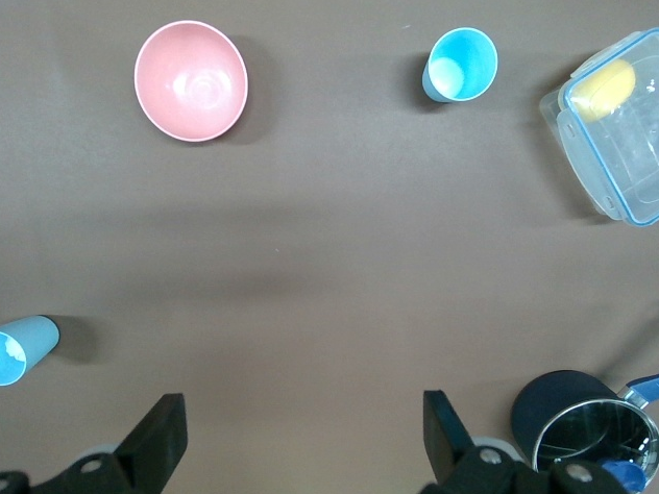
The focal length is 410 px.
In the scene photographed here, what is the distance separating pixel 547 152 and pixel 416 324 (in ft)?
0.972

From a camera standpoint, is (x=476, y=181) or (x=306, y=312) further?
(x=306, y=312)

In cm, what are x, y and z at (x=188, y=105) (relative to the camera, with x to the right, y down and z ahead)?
(-18.0, -18.0, 51.5)

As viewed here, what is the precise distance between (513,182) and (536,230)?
0.251ft

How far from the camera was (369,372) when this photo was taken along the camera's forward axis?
606 millimetres

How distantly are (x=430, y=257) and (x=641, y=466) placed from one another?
405 mm

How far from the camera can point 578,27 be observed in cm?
50.2

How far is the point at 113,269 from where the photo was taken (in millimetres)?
578

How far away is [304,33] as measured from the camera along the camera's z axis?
0.509 meters

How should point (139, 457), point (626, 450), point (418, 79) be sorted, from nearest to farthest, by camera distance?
point (139, 457) → point (418, 79) → point (626, 450)

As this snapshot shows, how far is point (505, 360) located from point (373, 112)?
40.9cm

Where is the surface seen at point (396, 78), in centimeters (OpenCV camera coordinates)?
(8.7, -21.7, 51.9)

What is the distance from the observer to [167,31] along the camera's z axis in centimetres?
46.7

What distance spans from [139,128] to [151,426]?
1.659 feet

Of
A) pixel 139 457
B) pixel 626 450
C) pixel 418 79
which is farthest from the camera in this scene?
pixel 626 450

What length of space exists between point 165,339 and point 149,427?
20.48 inches

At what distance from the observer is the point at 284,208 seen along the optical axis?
556 mm

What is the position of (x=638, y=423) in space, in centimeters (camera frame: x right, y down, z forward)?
(42.4, 24.3, 54.4)

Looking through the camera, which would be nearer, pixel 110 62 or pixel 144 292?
pixel 110 62

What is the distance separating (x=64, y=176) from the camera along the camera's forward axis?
0.551m

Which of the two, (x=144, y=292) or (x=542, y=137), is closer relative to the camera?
(x=542, y=137)

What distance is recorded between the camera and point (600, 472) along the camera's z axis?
0.092 m

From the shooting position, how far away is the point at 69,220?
56.4cm
